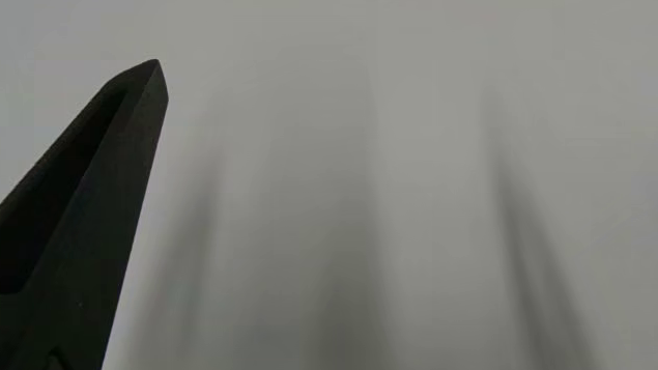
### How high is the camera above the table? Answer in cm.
18.0 cm

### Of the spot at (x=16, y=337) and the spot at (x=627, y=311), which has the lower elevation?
The spot at (x=627, y=311)

